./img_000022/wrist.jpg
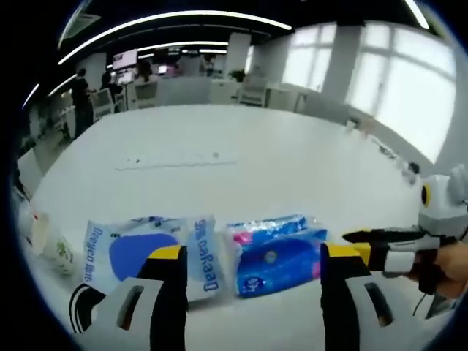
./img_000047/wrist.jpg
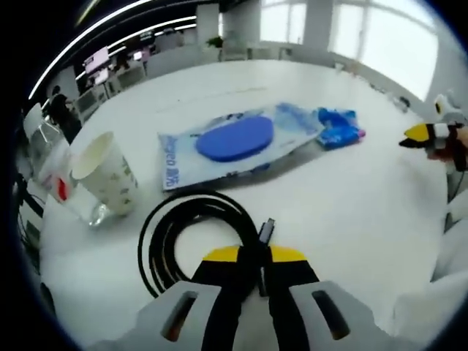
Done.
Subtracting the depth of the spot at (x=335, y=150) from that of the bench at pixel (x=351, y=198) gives -5.5 centimetres.
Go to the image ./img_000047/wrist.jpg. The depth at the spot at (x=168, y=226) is 13.2 centimetres.
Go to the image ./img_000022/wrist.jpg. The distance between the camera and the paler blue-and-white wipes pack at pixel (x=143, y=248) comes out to 14.6 centimetres.
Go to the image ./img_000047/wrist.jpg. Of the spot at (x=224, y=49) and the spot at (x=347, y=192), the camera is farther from the spot at (x=224, y=49).
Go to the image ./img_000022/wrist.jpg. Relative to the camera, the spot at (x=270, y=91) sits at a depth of 270.5 centimetres.
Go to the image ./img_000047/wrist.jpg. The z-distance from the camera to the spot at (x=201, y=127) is 22.5 centimetres.
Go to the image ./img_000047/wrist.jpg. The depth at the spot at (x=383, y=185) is 17.6 centimetres.
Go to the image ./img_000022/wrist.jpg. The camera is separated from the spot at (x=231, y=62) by 410.6 centimetres.
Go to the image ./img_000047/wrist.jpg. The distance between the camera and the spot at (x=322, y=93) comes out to 39.3 centimetres.
